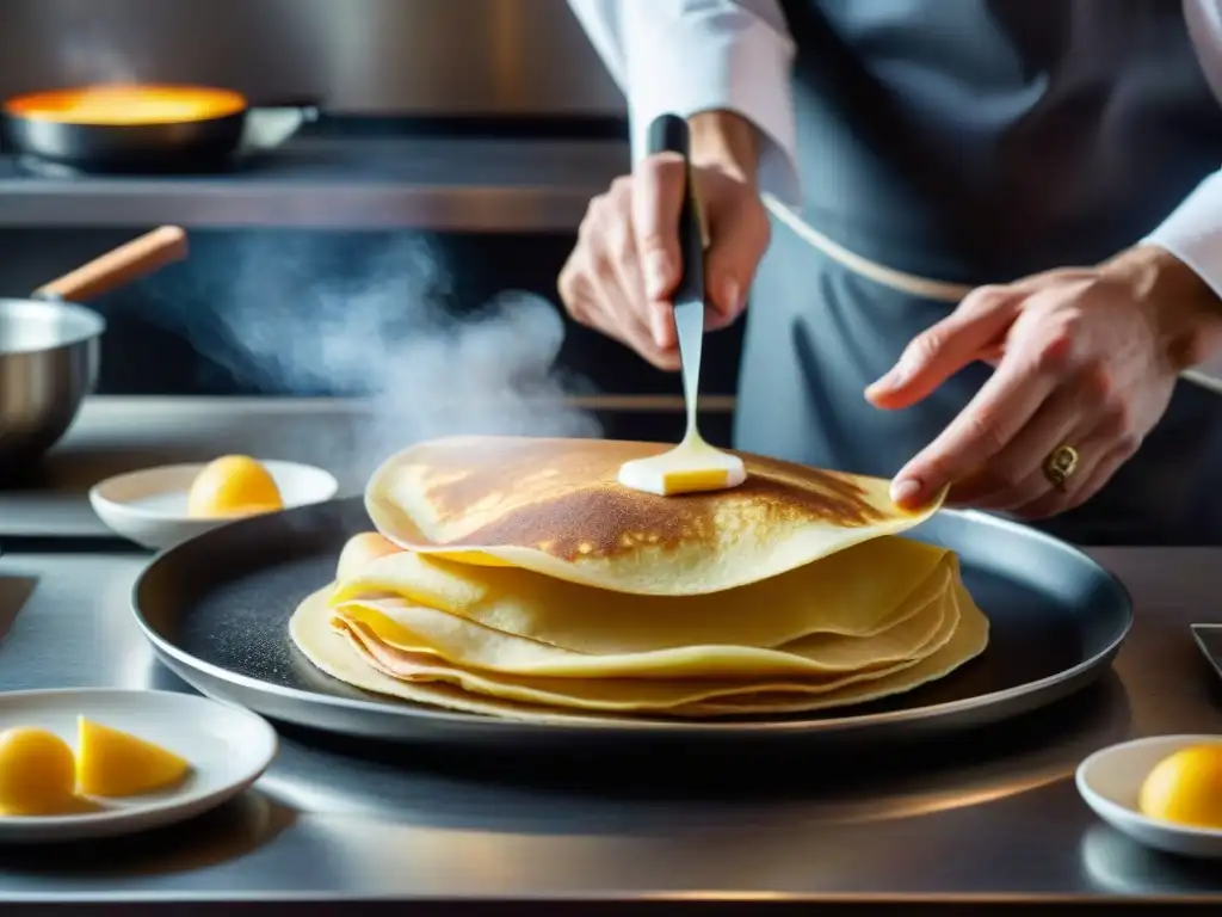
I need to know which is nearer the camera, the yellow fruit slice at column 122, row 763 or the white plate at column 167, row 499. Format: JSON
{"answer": "yellow fruit slice"}
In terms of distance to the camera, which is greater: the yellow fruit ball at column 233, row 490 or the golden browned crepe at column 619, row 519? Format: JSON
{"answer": "yellow fruit ball"}
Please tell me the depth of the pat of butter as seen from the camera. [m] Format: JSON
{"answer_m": 1.21}
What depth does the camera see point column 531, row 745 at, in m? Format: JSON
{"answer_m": 1.03}
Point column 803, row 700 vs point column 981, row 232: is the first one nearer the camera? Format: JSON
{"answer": true}
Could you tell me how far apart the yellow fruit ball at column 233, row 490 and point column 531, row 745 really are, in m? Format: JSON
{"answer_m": 0.40}
